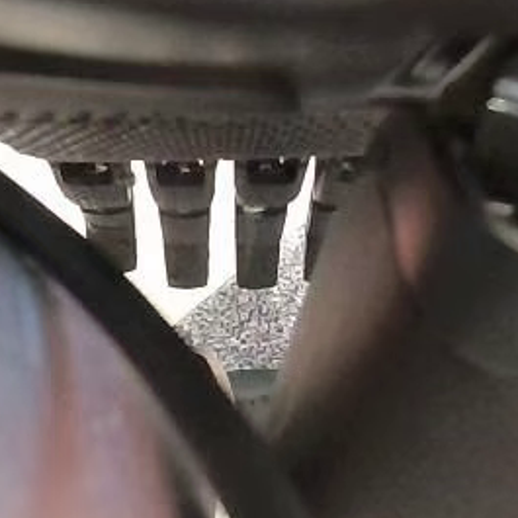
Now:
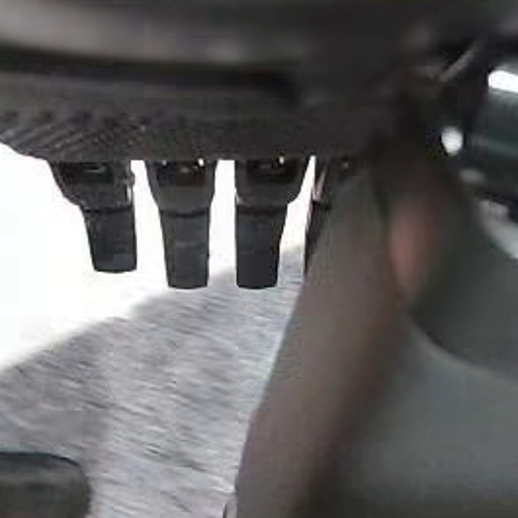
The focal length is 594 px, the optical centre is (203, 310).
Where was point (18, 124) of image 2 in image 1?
on the gripper
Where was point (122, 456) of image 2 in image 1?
hidden
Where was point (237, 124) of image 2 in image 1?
on the gripper
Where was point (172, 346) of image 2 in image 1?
hidden
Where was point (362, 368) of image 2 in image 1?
on the gripper
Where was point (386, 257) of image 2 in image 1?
on the gripper
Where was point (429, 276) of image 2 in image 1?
on the gripper
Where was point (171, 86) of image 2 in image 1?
on the gripper
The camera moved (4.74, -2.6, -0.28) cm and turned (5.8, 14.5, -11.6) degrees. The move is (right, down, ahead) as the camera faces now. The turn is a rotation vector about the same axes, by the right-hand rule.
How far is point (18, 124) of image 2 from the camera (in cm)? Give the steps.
Match in image 1: it moves with the camera, so can't triangulate
Estimated depth ≈ 7.6 cm
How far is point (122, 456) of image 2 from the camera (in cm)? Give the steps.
Match in image 1: hidden, so can't triangulate
Estimated depth ≈ 49.6 cm
